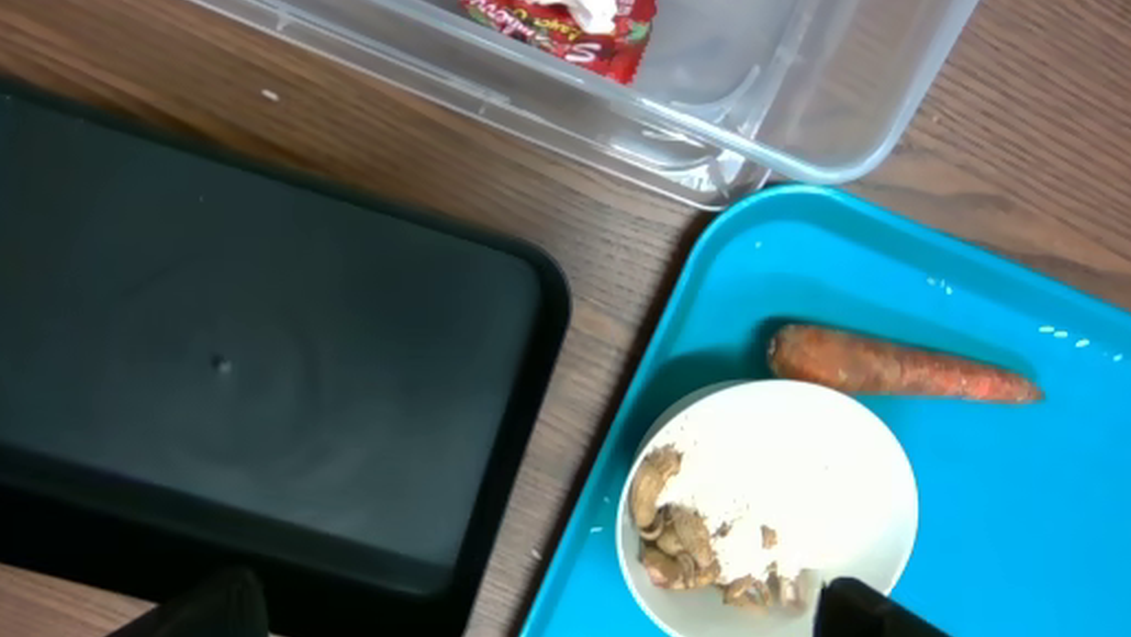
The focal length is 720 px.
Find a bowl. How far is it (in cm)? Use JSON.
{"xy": [771, 515], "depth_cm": 30.9}
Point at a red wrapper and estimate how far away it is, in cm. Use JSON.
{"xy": [616, 47], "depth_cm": 25.4}
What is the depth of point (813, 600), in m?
0.306
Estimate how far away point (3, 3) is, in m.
0.278
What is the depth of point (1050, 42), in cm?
29.1
